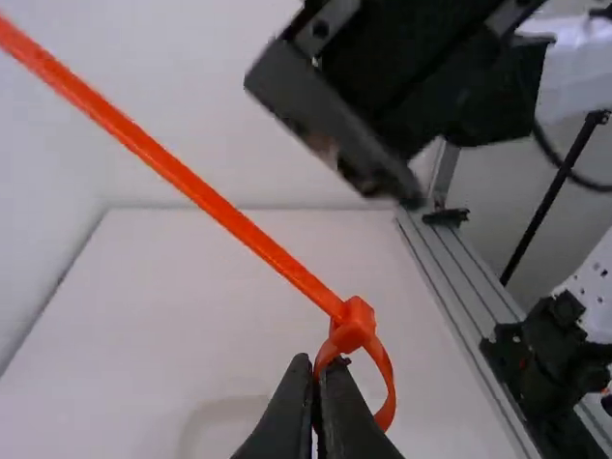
Input: camera to the spot at pixel (160, 436) distance pls
Reply in plain English.
Output: About 45.9 cm.
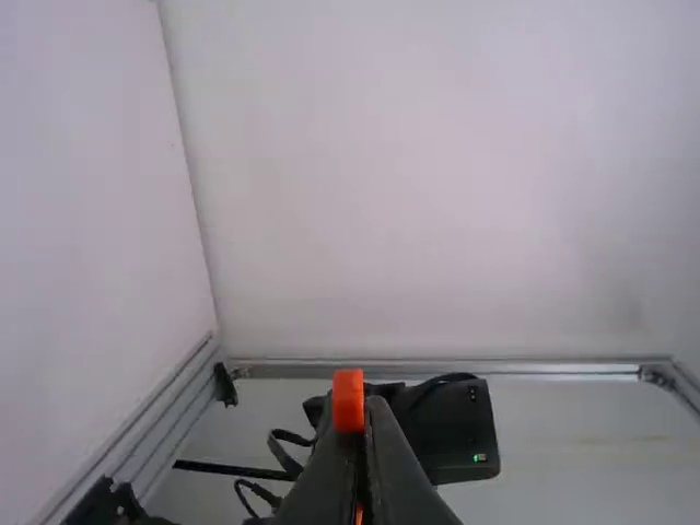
Input: camera to the spot at pixel (546, 354) distance pls
Reply in plain English.
Output: About 95.0 cm.
